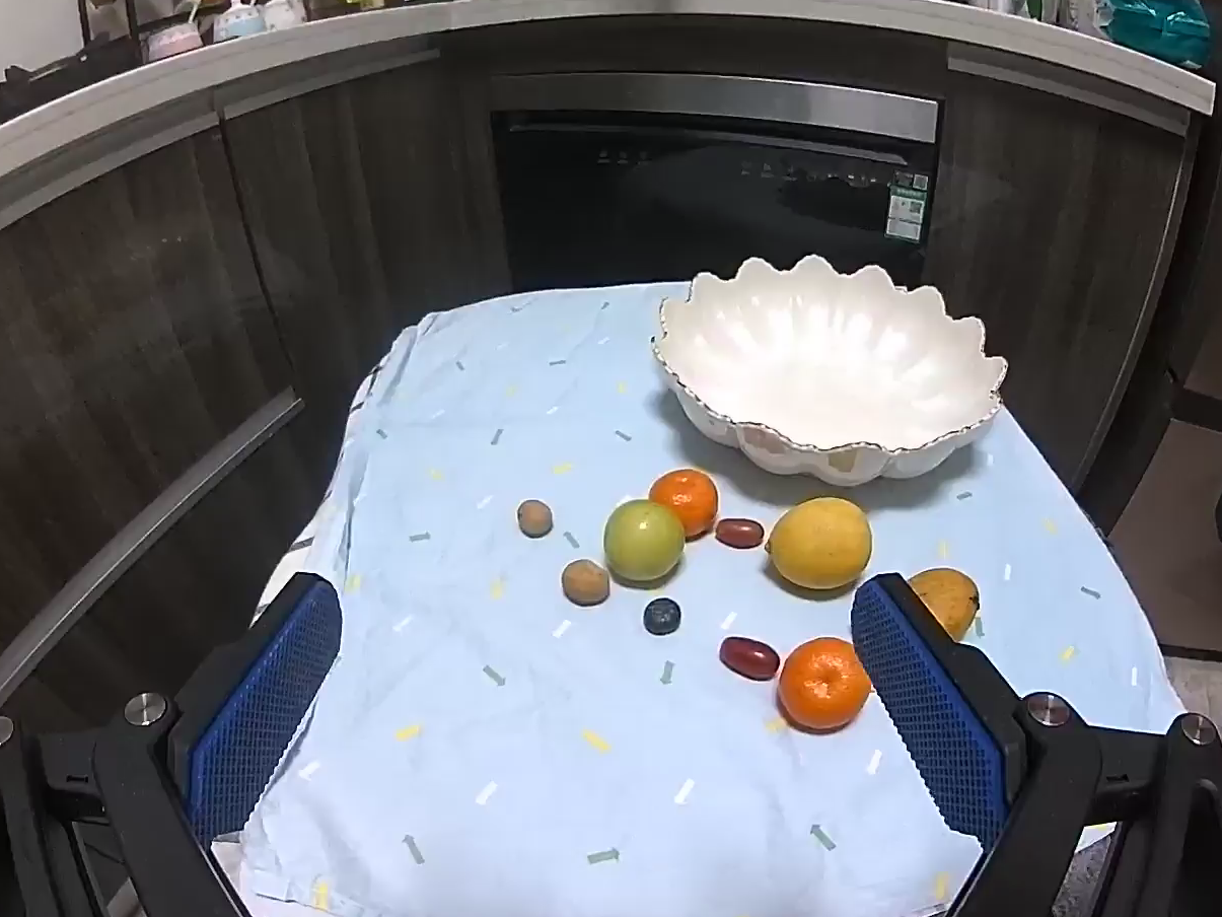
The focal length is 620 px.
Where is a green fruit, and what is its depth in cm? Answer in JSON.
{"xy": [645, 537], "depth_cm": 35.1}
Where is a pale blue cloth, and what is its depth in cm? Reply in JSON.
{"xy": [515, 789], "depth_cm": 26.0}
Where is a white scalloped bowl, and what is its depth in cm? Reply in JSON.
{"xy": [837, 376], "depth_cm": 52.1}
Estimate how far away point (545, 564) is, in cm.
38.3
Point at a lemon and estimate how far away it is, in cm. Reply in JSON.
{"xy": [819, 542], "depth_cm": 32.9}
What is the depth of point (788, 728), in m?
0.277
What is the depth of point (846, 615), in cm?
33.3
